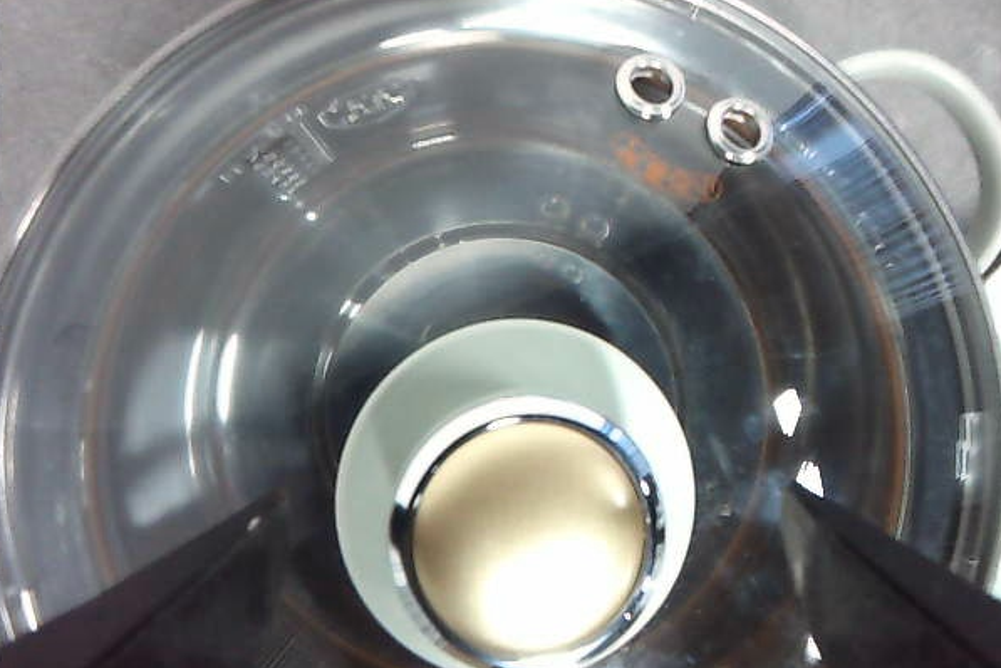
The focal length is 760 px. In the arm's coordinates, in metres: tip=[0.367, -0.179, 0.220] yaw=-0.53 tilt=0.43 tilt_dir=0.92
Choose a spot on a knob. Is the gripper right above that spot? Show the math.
Knob: pixel (529, 536)
Where the gripper would land: (545, 508)
Error right in the image ≈ -0.002 m
Error up in the image ≈ -0.004 m
Image right, in the arm's axes = (cos(yaw), sin(yaw)) = (cos(-0.53), sin(-0.53)) = (0.863, -0.506)
Image up, in the arm's axes = (-sin(yaw), cos(yaw)) = (0.506, 0.863)
Move = error right × image right + error up × image up = -0.002 × (0.863, -0.506) + (-0.004) × (0.506, 0.863) = (-0.004, -0.002) m
New position = tip + move = (0.367, -0.179) + (-0.004, -0.002) = (0.363, -0.181) m
Length of the move = √((-0.004)² + (-0.002)²) = 0.004 m
Lined up (within 0.02 m)? 0.004 < 0.02, so yes
